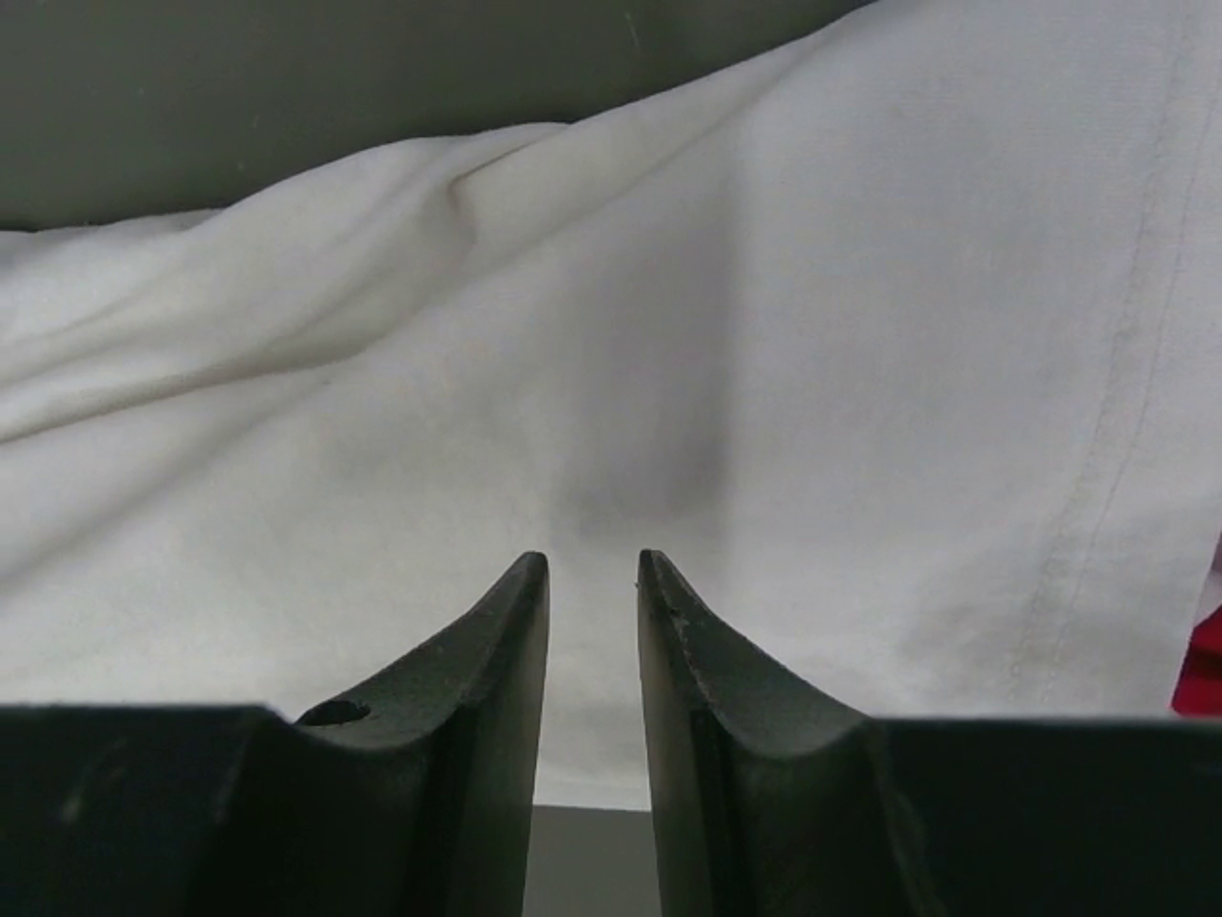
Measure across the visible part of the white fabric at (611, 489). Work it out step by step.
Actual size ≈ 16.7 cm
Edges: (611, 113), (611, 805)
Apparent size = 805 − 113 = 692 px
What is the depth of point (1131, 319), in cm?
13.0
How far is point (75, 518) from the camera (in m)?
0.186
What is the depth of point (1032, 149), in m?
0.128
